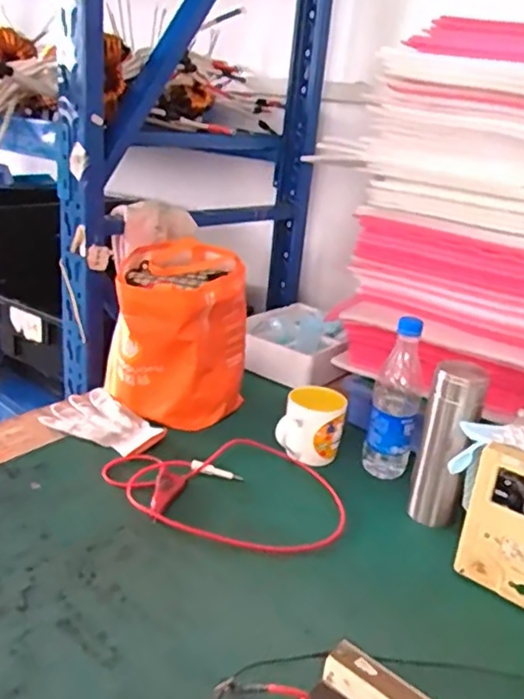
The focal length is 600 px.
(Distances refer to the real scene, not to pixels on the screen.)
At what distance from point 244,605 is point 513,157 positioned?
2.285ft

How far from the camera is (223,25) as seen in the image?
52.62 inches

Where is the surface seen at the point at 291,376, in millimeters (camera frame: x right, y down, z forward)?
(52, 47, 1072)

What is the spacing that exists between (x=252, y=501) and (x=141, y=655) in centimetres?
27.6

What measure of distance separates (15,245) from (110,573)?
3.327ft

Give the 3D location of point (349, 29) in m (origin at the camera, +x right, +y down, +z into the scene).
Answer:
(0.181, -0.663, 1.247)

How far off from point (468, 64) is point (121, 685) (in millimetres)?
861

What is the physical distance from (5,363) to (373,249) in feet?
2.805

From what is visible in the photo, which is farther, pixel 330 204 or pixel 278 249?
pixel 278 249

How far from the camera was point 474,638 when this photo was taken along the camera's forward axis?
598 millimetres

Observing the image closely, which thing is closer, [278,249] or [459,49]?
[459,49]

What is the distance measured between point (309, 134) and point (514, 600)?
3.275 feet

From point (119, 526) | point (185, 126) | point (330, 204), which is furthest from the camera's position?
point (330, 204)

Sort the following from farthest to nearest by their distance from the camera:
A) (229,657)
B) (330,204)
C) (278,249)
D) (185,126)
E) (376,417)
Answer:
(278,249) → (330,204) → (185,126) → (376,417) → (229,657)

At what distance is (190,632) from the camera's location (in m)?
0.575

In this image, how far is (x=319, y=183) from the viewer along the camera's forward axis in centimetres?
126.2

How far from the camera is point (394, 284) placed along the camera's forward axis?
3.347 feet

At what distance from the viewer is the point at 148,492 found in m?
0.771

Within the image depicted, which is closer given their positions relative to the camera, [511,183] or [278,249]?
[511,183]

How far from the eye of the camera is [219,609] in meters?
0.604

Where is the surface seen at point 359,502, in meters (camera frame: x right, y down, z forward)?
(0.129, 0.202, 0.804)

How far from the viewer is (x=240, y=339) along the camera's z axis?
3.173 feet

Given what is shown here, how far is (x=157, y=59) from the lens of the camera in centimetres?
96.4
